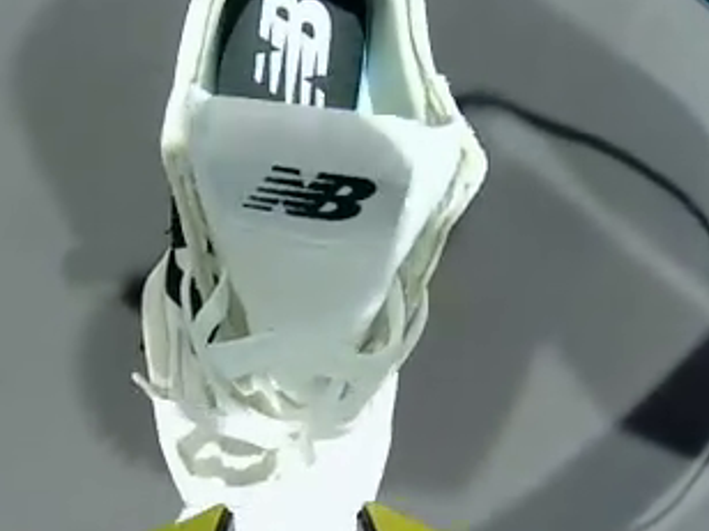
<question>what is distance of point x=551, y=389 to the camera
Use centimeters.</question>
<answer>~27.0cm</answer>
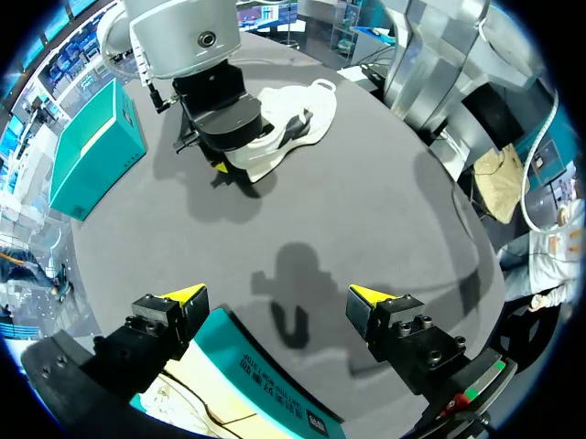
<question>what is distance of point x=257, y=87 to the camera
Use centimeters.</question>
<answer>~43.7cm</answer>
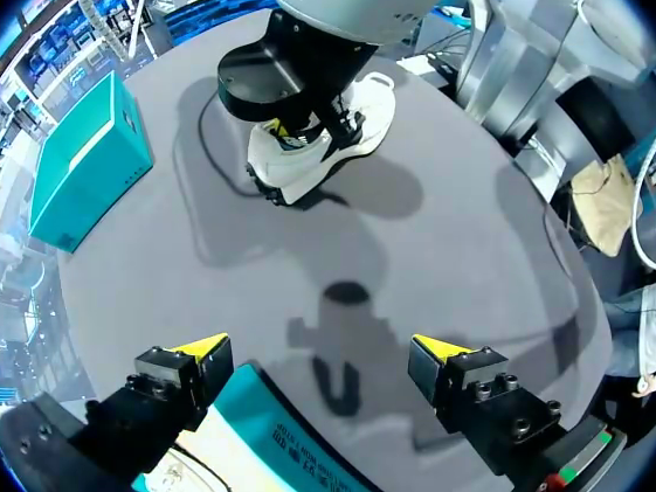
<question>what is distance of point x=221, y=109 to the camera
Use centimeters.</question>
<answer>~42.4cm</answer>
